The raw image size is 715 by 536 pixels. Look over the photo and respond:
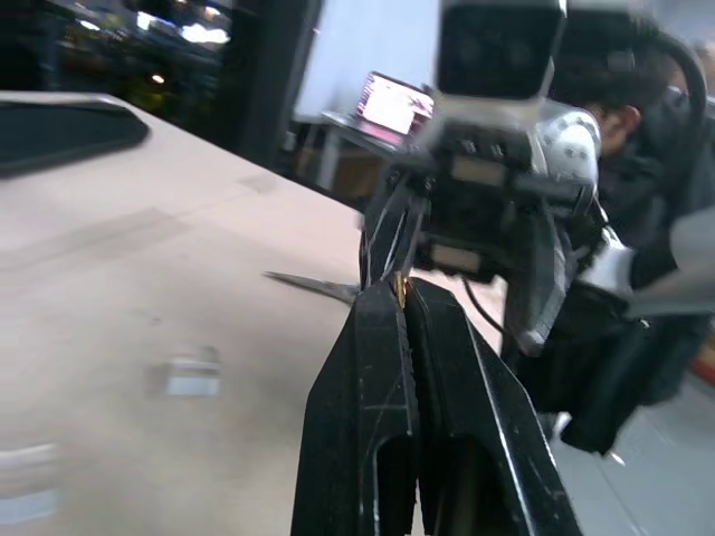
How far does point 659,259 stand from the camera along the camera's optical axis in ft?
0.987

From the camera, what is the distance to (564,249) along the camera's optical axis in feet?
0.504

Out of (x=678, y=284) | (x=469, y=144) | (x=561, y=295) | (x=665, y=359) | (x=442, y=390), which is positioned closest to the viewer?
(x=442, y=390)

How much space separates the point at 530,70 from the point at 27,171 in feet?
1.612

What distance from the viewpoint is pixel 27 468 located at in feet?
0.669

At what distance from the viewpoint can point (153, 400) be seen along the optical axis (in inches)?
10.42

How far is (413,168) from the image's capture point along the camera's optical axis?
17.1 centimetres

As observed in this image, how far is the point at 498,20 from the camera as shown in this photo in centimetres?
14.9

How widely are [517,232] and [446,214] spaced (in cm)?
2.8

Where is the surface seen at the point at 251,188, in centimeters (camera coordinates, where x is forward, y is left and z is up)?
(62.5, 15.4, 11.6)

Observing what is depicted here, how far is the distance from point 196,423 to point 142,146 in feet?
1.600

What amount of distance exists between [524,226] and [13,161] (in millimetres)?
486

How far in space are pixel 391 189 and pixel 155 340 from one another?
0.223m

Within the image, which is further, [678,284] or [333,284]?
[333,284]

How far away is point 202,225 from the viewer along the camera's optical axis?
0.477 m

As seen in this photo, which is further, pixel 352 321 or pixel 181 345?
pixel 181 345

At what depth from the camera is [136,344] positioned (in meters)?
0.298

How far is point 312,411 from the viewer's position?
0.064 meters

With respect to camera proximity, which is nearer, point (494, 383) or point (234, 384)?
point (494, 383)

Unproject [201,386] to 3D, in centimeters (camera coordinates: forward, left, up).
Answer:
(28.1, 10.2, -7.5)

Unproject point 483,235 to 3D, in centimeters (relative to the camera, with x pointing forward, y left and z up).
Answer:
(17.3, -4.8, 1.4)

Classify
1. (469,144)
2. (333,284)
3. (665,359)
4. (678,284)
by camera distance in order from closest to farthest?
(469,144)
(678,284)
(333,284)
(665,359)

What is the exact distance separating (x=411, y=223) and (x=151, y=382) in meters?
0.210
